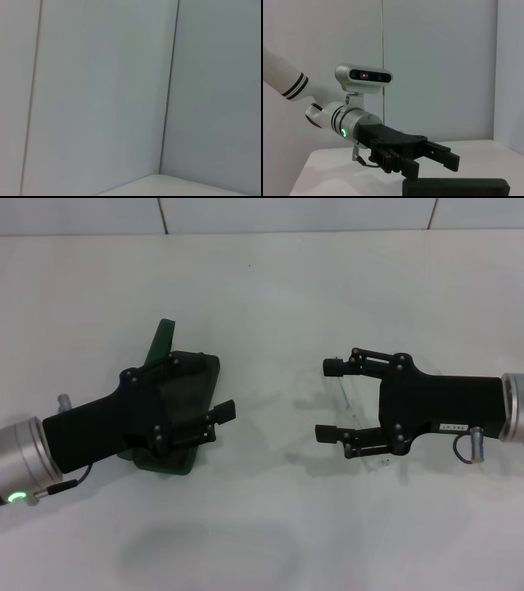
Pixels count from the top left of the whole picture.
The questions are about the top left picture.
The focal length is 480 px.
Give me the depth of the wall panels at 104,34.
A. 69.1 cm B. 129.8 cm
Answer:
A. 69.1 cm
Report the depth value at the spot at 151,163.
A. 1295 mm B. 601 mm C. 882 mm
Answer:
C. 882 mm
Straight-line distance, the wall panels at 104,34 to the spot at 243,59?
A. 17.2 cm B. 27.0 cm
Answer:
B. 27.0 cm
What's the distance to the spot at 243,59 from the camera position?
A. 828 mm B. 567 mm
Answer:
A. 828 mm
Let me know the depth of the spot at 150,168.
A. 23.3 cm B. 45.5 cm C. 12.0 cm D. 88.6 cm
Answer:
D. 88.6 cm
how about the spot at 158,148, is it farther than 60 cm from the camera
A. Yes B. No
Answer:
A. Yes
